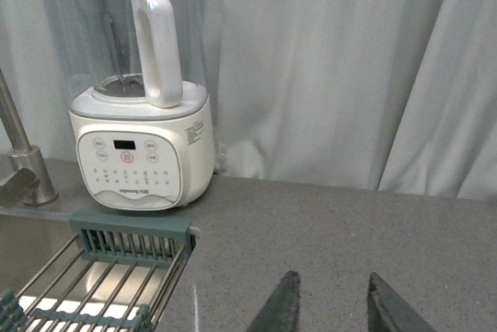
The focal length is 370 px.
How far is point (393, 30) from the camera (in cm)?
56.5
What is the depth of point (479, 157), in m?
0.67
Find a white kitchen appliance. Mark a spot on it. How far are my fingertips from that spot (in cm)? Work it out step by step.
Where the fingertips would meet: pixel (331, 282), depth ≈ 10.2 cm
White kitchen appliance: pixel (142, 124), depth ≈ 51.7 cm
Ahead = object depth - fingertip depth = 51.7 - 10.2 = 41.5 cm
Right of the fingertips ≈ -22.5 cm
Down from the fingertips ≈ -14.6 cm
Total distance = sqrt(ahead^2 + right^2 + down^2) = sqrt(41.5^2 + (-22.5)^2 + (-14.6)^2) = 49.4 cm
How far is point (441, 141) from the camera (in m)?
0.69
